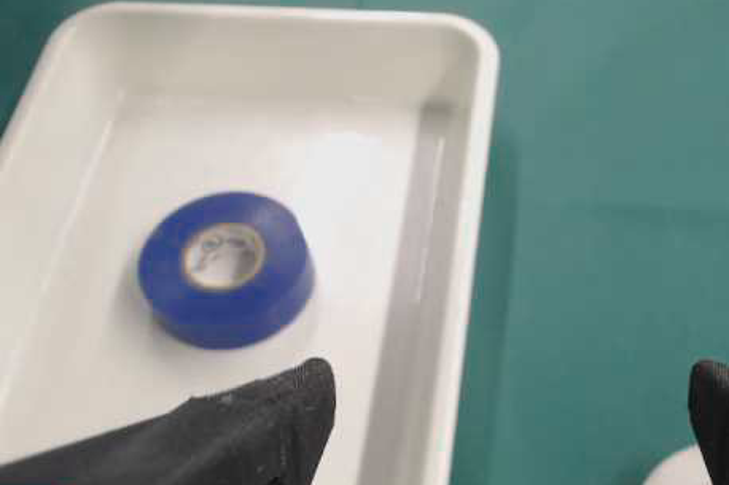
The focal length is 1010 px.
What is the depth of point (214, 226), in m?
0.466
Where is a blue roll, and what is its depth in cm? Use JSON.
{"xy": [225, 266], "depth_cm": 46.8}
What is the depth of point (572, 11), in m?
0.573
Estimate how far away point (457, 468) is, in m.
0.422
